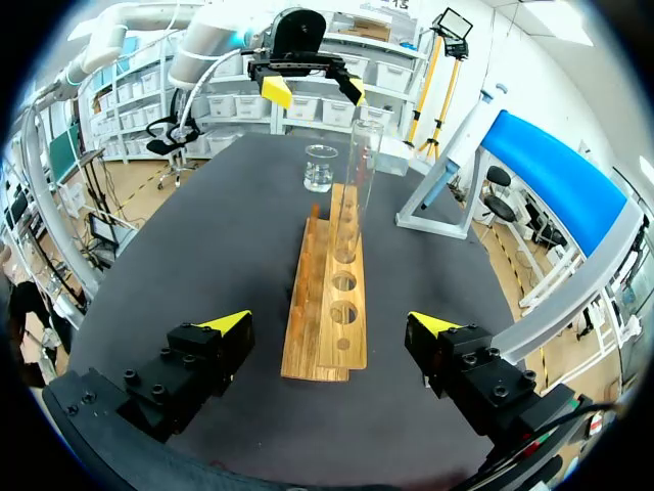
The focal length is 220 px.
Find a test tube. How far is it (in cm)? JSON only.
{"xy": [366, 132], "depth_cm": 11.9}
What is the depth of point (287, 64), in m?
0.21
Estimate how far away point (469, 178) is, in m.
2.29
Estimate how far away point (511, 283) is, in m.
1.38
